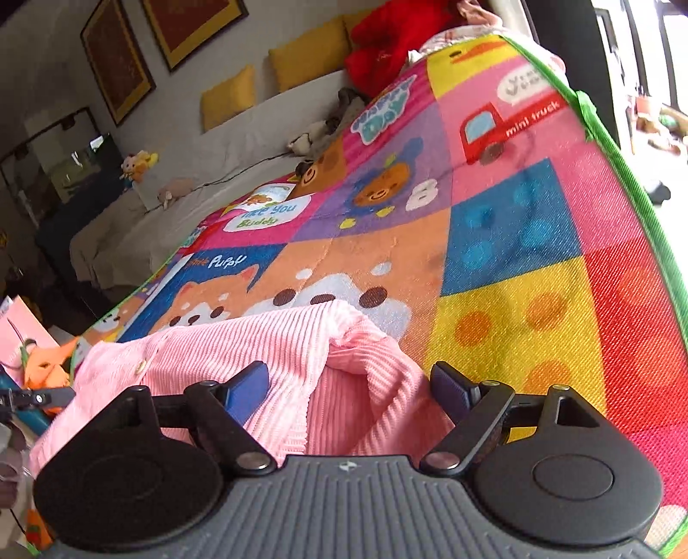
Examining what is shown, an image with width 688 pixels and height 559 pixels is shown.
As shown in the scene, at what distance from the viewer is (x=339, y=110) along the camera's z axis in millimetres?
885

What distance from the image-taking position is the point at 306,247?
0.338m

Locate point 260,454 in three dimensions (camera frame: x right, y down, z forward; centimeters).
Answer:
(-1.8, 3.4, 5.9)

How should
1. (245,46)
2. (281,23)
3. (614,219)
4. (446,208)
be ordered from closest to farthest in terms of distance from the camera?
(614,219)
(446,208)
(281,23)
(245,46)

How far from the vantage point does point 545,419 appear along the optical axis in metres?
0.065

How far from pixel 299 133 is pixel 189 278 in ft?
3.291

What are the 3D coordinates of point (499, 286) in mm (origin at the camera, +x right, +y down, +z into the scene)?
(81, -3, 158)

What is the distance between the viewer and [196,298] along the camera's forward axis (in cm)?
34.1

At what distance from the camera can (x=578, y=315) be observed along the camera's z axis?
11.1 centimetres

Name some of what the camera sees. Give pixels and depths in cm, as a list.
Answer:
- grey sofa (224,146): 140.3 cm

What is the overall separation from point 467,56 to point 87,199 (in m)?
2.534

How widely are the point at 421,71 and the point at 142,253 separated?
1.272 metres

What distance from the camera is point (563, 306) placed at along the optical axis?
11.9 centimetres

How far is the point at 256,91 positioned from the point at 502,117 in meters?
1.524

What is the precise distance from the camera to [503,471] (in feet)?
0.165

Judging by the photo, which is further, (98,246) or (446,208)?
(98,246)

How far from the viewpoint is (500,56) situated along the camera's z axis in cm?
28.5

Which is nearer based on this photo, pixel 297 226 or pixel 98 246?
pixel 297 226
